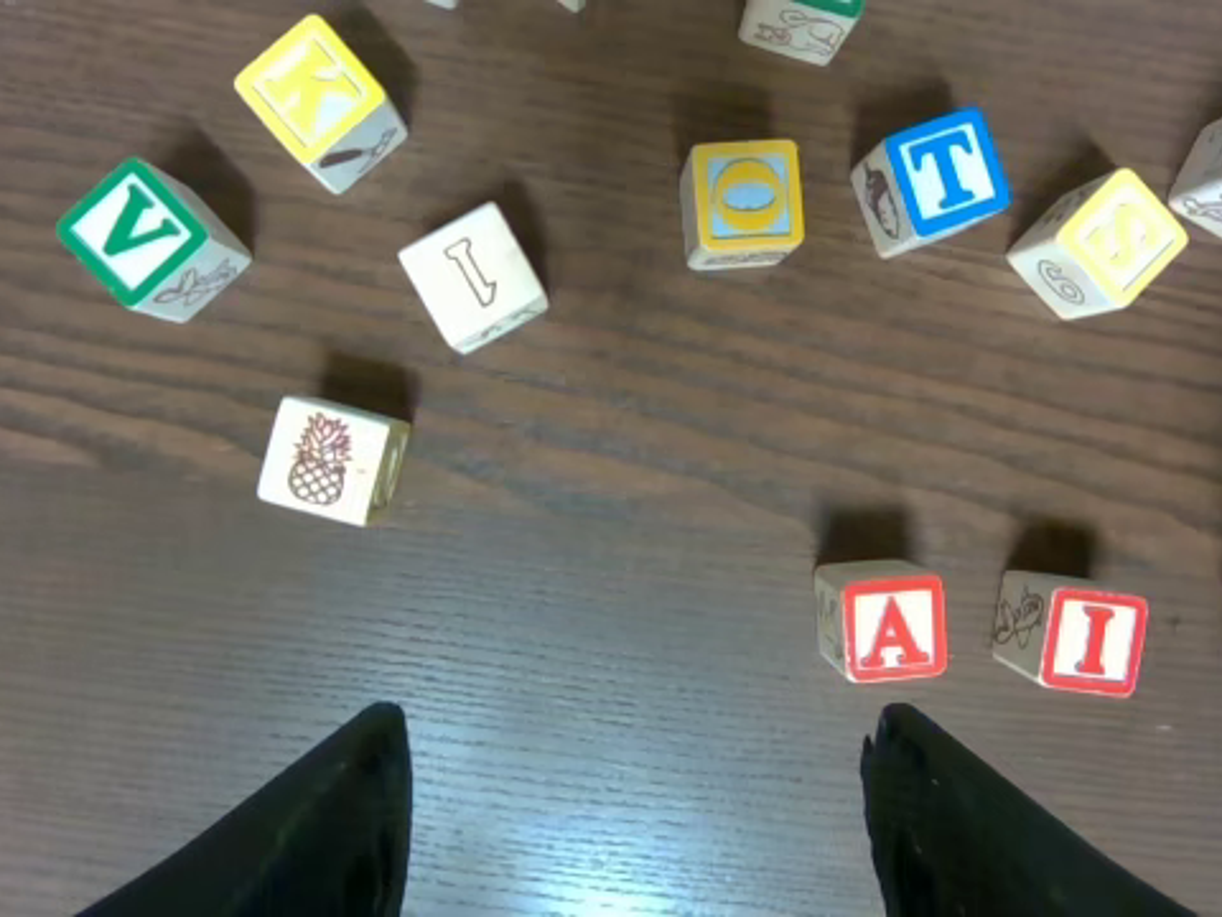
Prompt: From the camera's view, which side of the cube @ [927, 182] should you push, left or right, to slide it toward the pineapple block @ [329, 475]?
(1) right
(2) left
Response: 1

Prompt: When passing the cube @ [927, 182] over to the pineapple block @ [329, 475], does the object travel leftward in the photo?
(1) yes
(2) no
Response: 1

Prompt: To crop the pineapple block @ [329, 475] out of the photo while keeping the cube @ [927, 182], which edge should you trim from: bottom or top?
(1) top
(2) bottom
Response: 2

